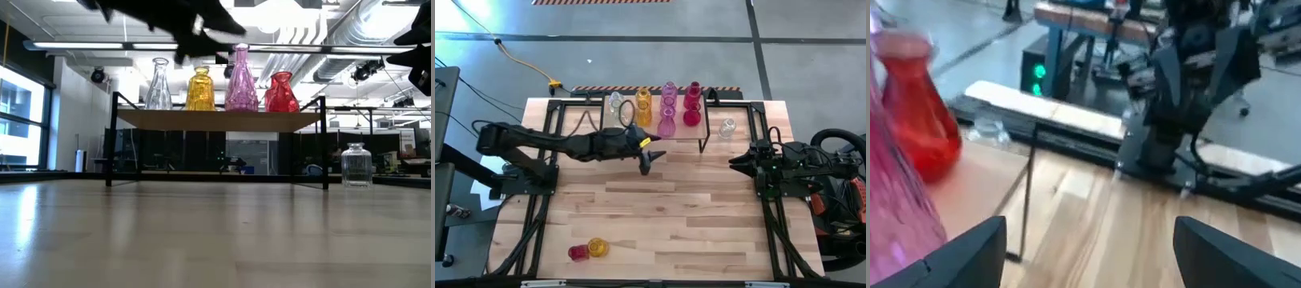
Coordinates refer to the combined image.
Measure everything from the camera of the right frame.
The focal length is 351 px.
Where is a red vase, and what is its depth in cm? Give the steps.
Position in the image: (915, 114)
Endpoints: (891, 32), (941, 177)
Size in the image = √((941 − 891)² + (177 − 32)²) = 153 px
True size ≈ 10.7 cm
Depth = focal length × true size ÷ size in the image = 351 × 10.7 ÷ 153 = 24.5 cm
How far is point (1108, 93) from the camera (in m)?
2.367
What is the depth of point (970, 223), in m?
0.247
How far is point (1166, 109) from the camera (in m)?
0.490
